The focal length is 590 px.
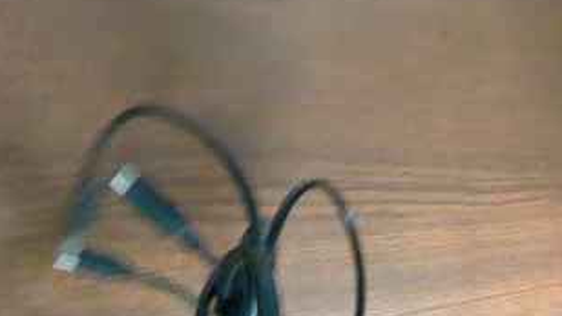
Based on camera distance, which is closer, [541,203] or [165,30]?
[165,30]

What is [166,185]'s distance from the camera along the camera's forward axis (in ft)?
1.069

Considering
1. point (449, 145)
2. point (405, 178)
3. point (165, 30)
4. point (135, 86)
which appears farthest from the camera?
point (449, 145)

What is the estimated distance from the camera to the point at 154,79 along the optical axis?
34.2 cm

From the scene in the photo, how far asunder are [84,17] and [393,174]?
0.229 meters

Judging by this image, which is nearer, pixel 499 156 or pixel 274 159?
pixel 274 159

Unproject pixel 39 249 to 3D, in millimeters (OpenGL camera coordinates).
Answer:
(-114, -43, -279)

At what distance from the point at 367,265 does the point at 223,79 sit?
0.152m

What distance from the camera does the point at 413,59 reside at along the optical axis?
1.563 ft

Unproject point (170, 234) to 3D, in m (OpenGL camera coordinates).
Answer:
(-0.059, -0.041, -0.318)

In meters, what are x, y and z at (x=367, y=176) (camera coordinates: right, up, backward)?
(0.060, -0.013, -0.411)

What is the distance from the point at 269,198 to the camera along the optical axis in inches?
14.18

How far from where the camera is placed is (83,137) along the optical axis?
308 mm

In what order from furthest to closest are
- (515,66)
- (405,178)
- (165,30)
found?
(515,66) → (405,178) → (165,30)

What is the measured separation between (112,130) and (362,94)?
0.190 metres

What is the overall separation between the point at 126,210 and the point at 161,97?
0.233ft

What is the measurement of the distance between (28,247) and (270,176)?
14.6 centimetres

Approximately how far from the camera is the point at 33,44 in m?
0.310

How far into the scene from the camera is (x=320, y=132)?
1.310 ft

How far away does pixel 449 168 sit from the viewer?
0.461 m

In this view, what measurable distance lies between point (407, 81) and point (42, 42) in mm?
270

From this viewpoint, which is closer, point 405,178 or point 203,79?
point 203,79

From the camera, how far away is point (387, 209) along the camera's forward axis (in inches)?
16.17
